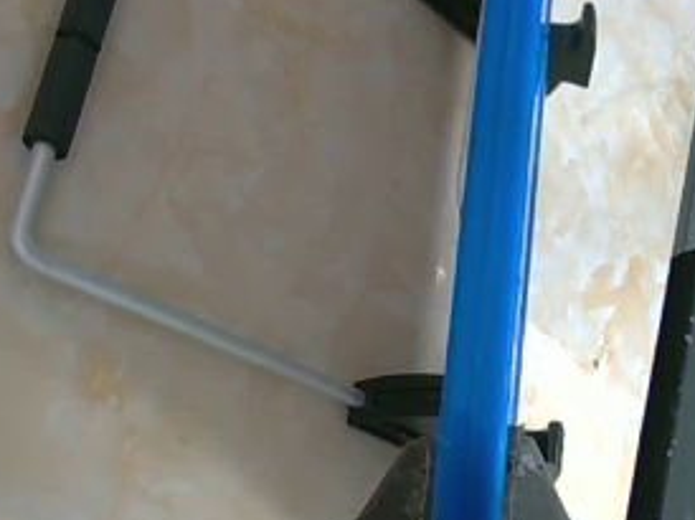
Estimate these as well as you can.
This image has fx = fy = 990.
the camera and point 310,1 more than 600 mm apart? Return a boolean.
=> false
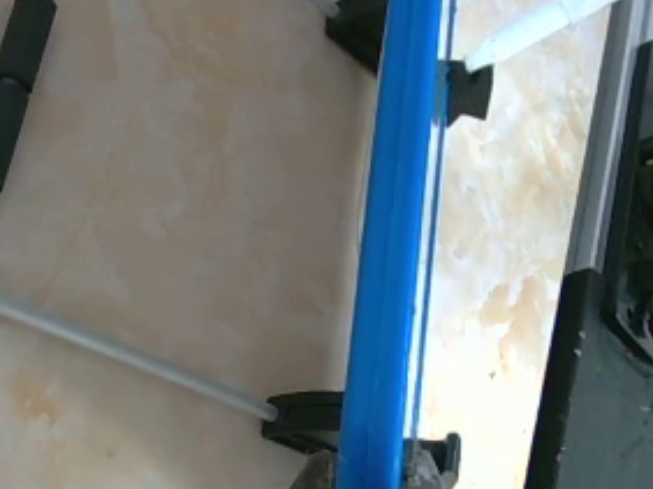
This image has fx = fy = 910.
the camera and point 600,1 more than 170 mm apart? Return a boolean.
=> true
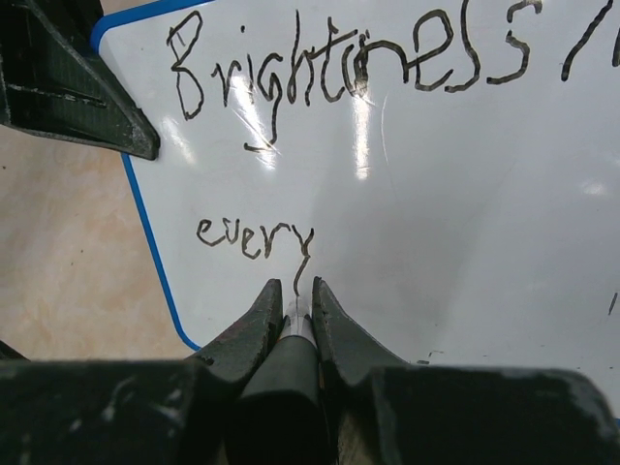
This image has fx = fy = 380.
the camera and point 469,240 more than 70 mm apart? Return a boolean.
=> true
